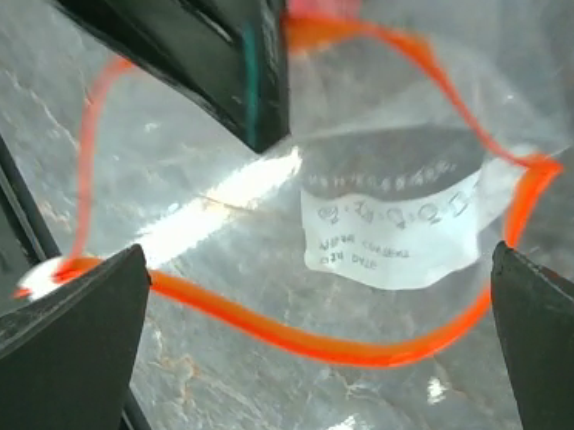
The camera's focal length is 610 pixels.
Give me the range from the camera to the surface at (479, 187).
34.8 centimetres

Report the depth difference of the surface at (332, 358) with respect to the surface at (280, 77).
18.0 centimetres

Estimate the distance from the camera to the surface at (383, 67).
36.7 centimetres

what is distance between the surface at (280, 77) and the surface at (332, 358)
22.1 centimetres

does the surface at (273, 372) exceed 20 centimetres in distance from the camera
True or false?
True

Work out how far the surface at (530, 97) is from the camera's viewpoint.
34.8 centimetres

